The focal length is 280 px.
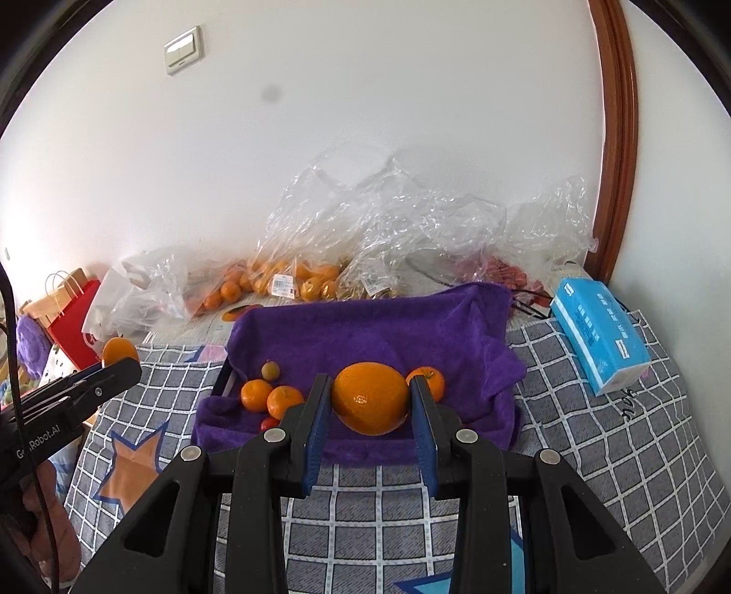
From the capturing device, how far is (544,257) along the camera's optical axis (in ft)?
1.339

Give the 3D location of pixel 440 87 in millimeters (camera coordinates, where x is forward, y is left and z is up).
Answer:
(334, -111, 358)

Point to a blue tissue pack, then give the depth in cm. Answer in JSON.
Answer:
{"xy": [598, 334], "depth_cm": 24.5}

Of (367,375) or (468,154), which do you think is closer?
(367,375)

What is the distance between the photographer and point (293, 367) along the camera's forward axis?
1.144 feet

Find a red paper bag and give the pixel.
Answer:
(71, 315)

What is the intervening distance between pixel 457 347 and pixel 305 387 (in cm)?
19.3

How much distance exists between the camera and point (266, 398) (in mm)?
290

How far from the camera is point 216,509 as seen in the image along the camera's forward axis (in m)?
0.056

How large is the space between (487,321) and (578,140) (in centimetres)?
41.2

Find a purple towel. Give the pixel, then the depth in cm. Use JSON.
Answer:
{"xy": [374, 329], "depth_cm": 38.1}

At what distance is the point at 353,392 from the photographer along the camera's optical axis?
0.345 ft

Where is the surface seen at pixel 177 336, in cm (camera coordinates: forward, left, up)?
(42.5, 35.2, -4.6)

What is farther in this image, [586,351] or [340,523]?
[586,351]

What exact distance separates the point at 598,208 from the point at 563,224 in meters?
0.186

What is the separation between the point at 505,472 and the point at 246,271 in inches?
21.18

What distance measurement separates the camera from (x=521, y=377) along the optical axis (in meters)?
0.248

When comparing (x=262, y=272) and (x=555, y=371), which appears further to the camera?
(x=262, y=272)

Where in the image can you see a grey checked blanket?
[607,439]

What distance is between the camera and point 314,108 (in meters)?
0.367

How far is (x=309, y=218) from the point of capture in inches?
16.87
